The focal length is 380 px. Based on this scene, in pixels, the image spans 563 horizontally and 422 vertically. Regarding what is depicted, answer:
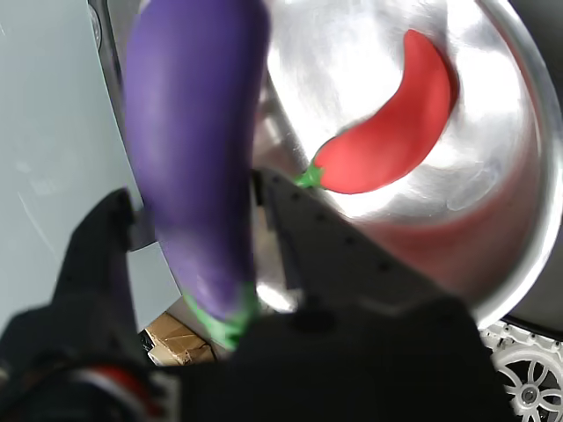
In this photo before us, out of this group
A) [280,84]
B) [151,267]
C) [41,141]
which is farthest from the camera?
[151,267]

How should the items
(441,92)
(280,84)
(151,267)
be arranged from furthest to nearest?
(151,267) → (280,84) → (441,92)

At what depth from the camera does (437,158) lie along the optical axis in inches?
8.29

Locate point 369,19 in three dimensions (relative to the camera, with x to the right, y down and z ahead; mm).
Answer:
(56, -112, 189)

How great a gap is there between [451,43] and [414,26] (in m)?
0.023

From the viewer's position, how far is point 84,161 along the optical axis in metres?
0.398

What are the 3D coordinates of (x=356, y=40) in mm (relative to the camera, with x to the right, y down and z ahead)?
(50, -102, 201)

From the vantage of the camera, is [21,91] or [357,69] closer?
[357,69]

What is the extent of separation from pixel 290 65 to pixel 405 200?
4.57 inches

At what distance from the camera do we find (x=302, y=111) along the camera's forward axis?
0.823ft

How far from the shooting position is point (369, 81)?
21.1 centimetres

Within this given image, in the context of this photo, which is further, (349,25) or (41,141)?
(41,141)

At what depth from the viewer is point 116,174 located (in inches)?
17.22

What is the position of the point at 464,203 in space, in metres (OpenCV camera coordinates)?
(0.119, -0.006, 0.211)

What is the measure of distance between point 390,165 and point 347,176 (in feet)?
0.095

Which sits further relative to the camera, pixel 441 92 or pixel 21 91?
pixel 21 91

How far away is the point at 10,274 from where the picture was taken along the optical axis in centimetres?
34.8

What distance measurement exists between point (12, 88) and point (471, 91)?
412 mm

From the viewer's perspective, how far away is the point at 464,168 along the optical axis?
20.2 cm

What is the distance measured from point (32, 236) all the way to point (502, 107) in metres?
0.457

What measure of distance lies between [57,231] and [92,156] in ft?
0.329

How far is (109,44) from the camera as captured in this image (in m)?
0.367

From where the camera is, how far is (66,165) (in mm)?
380
